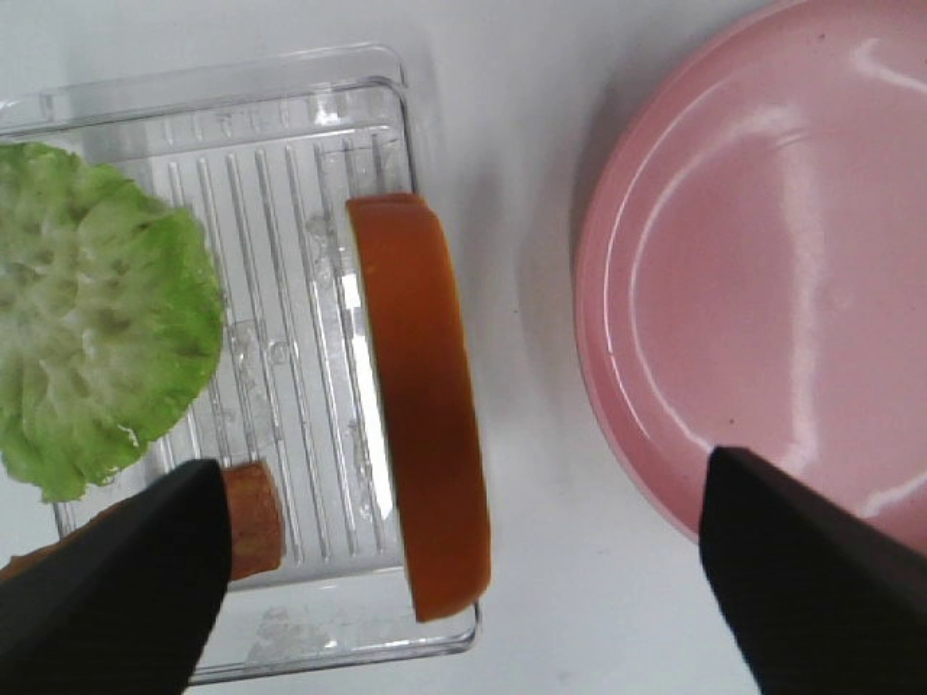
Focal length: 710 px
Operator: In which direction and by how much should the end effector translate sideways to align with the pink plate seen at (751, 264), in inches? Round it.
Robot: 4 inches to the right
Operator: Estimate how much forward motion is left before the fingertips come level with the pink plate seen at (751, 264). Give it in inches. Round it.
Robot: 6 inches
